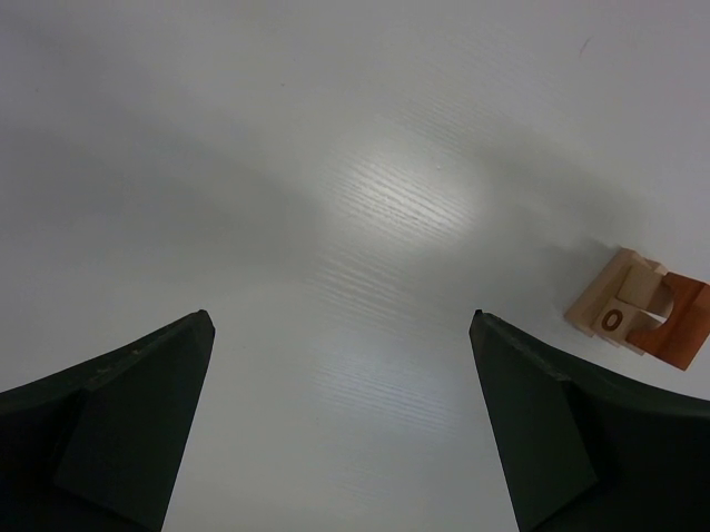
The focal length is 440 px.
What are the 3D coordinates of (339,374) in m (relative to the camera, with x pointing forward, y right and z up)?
(0.334, -0.011, -0.083)

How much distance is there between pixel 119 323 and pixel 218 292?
69 mm

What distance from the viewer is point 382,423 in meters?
0.353

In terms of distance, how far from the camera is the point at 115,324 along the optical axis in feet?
0.959

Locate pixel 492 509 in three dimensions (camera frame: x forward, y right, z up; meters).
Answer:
(0.402, 0.128, -0.227)

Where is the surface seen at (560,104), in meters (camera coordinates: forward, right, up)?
(0.308, 0.147, 0.116)

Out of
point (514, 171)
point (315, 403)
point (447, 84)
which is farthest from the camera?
point (315, 403)

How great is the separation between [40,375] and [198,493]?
14.5 centimetres

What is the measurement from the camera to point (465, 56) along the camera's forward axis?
0.287 metres

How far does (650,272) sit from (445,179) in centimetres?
17.6

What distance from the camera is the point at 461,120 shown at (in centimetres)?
29.8

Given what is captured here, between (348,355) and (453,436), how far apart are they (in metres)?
0.125

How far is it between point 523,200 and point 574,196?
1.70 inches

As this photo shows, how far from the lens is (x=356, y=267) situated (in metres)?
0.313

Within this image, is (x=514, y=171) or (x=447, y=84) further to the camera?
(x=514, y=171)

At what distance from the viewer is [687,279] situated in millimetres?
305

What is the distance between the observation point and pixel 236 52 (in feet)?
0.860

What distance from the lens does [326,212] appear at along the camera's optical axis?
11.74 inches

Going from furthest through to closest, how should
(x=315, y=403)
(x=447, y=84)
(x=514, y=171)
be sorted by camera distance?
(x=315, y=403), (x=514, y=171), (x=447, y=84)

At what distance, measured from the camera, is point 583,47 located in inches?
11.81

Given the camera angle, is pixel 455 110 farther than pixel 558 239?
No

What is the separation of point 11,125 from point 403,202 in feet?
0.792
